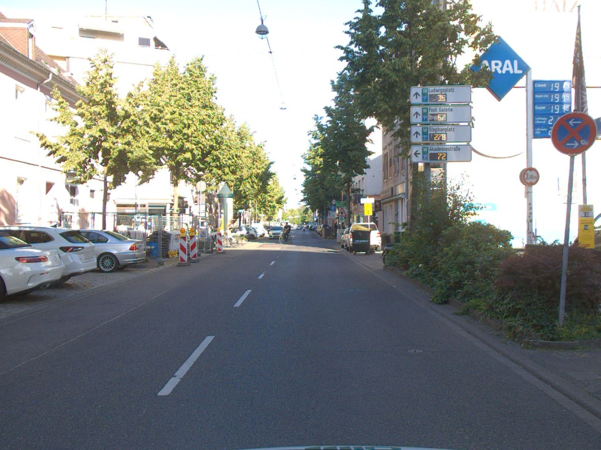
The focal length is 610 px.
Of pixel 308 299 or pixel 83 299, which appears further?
pixel 83 299

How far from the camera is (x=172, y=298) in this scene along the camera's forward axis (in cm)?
1326

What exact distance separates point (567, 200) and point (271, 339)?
2613 cm

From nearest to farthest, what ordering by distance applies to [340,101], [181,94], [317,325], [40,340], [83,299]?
[40,340], [317,325], [83,299], [181,94], [340,101]

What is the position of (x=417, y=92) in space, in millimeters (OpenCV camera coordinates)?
(3529, -3829, 18174)

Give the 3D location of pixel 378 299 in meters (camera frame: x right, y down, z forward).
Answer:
(1.66, 1.51, 12.88)

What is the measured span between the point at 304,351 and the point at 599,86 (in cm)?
2885

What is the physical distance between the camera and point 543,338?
7.81 m

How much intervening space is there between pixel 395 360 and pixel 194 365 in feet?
7.51

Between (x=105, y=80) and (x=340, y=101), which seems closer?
(x=105, y=80)

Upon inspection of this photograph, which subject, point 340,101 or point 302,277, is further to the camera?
point 340,101

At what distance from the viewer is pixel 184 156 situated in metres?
33.9

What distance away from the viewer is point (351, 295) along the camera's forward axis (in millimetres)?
13650

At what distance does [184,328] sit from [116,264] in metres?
11.9

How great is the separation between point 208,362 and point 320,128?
129 ft

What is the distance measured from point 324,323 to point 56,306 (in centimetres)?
600

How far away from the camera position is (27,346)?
8.32m

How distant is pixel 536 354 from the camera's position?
7.12m

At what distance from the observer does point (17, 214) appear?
87.5ft

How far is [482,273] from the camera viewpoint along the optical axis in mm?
10986

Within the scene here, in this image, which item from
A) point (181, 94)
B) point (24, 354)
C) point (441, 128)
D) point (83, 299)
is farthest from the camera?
point (181, 94)

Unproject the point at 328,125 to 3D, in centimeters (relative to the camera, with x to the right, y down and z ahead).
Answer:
(219, -752, 4775)

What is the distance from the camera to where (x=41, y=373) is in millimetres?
6775
